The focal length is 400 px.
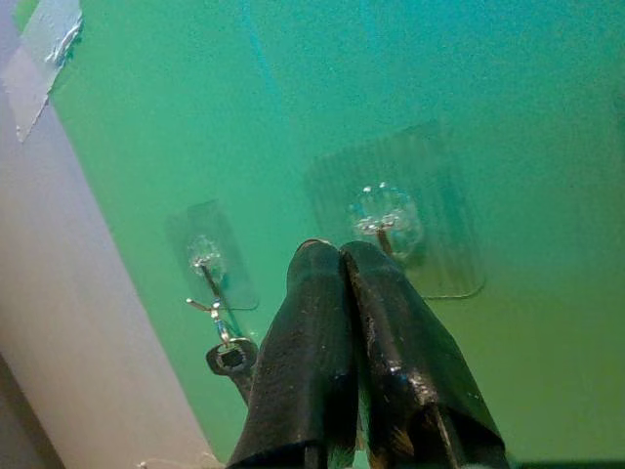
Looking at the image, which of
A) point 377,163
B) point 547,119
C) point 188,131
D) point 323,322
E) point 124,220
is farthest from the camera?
point 124,220

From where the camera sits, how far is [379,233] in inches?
4.92

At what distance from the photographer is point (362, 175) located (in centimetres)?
12.2

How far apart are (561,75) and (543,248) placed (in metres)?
0.04

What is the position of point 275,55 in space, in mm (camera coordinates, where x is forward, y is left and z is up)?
(124, 12, 55)

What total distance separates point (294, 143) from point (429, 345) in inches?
3.45

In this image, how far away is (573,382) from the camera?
10.7cm

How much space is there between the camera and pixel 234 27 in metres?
0.13

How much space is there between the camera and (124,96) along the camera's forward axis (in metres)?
0.18

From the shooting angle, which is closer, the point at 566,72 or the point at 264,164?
the point at 566,72

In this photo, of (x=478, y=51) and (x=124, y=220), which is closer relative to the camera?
(x=478, y=51)

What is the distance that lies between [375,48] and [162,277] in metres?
0.17

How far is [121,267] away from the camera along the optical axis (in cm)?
26.2

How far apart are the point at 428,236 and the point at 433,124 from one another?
0.03m

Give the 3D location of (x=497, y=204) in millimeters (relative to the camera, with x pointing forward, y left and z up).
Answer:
(102, -48, 7)

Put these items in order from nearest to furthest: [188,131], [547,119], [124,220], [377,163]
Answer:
[547,119] < [377,163] < [188,131] < [124,220]

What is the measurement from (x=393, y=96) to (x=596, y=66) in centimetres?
4.5

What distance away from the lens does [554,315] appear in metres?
0.10

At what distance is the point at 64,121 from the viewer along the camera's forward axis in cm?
23.6

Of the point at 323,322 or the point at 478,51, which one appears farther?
the point at 478,51

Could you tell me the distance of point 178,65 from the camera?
15.4 cm

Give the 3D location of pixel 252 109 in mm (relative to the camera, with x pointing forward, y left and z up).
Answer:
(138, 21, 42)

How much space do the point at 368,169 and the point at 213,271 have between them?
0.10 m
